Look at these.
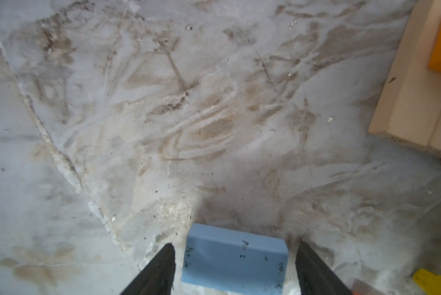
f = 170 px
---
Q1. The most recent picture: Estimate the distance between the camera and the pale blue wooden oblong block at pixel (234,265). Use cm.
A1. 10.0 centimeters

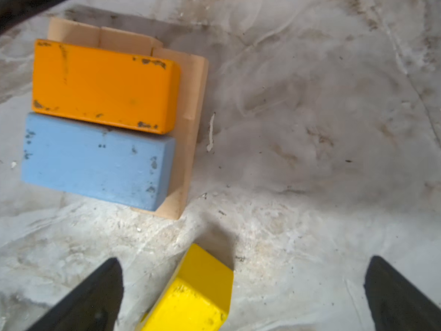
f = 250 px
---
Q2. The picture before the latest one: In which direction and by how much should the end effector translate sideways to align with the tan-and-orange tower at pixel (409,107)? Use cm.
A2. Right 9.4 centimeters

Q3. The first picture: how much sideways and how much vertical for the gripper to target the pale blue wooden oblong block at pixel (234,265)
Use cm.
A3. Left 0.0 centimeters, down 1.1 centimeters

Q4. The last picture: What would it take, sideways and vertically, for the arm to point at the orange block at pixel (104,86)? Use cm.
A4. Left 5.6 centimeters, up 5.6 centimeters

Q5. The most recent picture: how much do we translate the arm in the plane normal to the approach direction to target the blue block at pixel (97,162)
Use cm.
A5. Left 6.1 centimeters, up 2.8 centimeters

